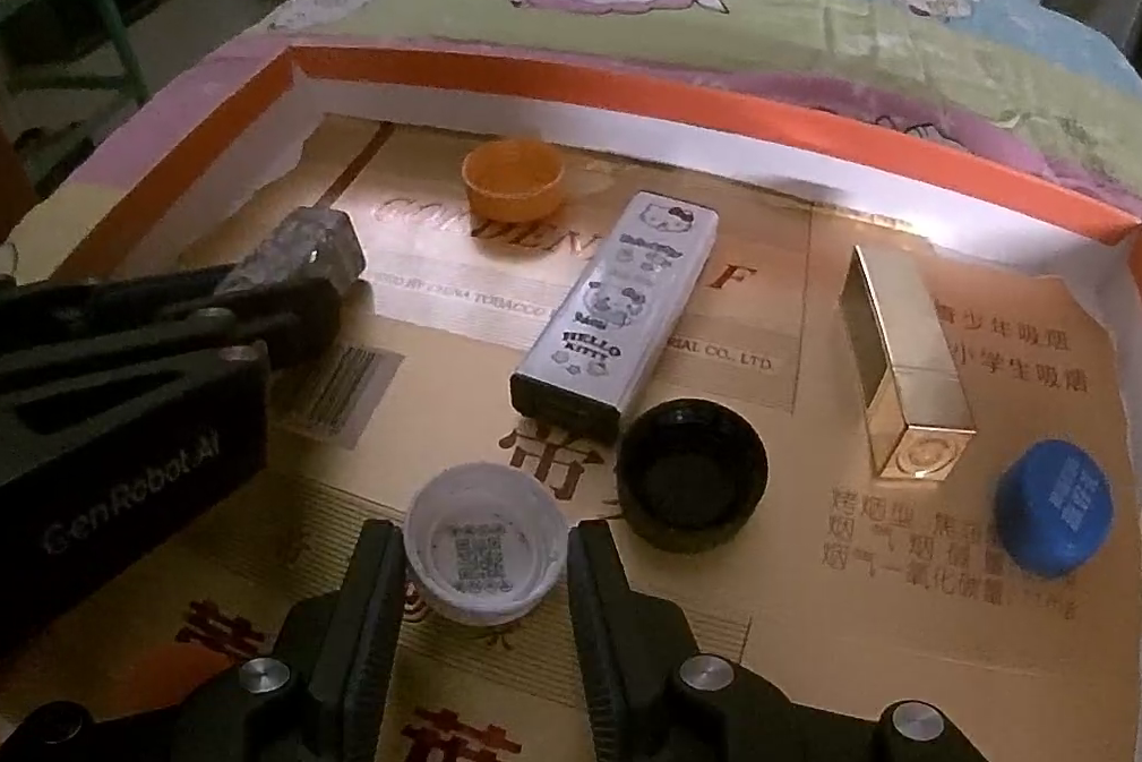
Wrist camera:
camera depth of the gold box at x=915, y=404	0.13 metres
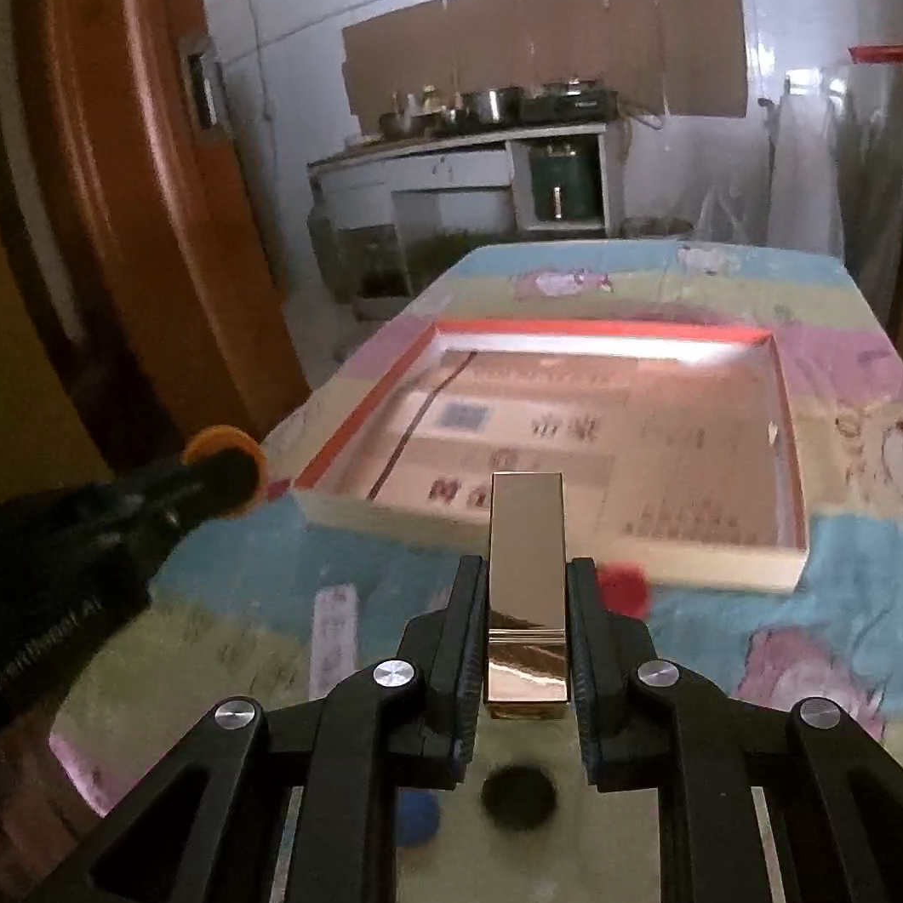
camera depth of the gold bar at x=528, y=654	0.10 metres
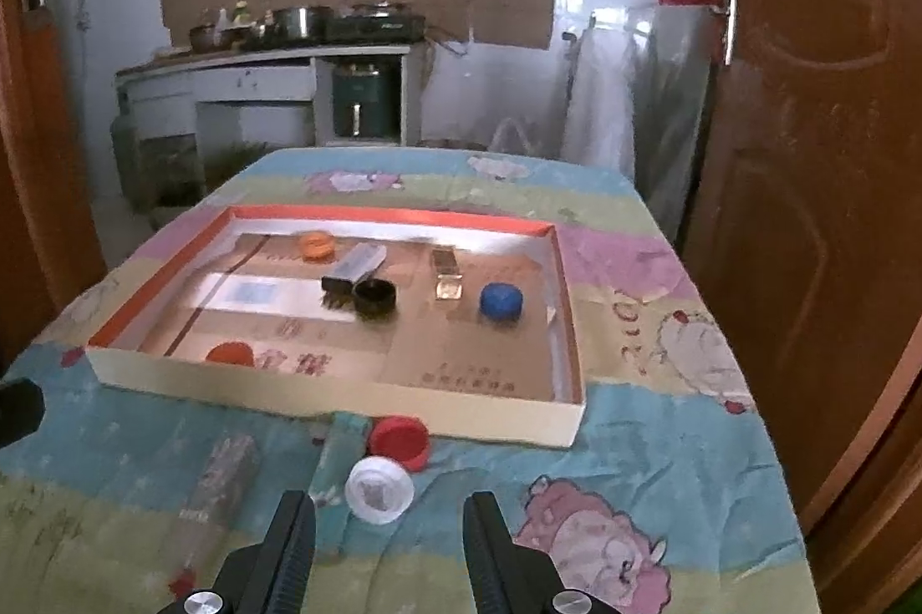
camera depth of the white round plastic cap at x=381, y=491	0.23 metres
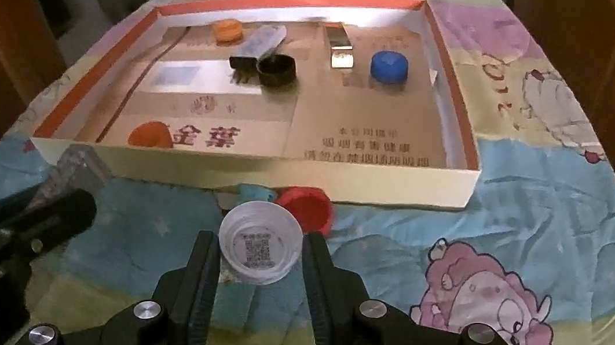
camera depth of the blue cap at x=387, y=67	0.25 metres
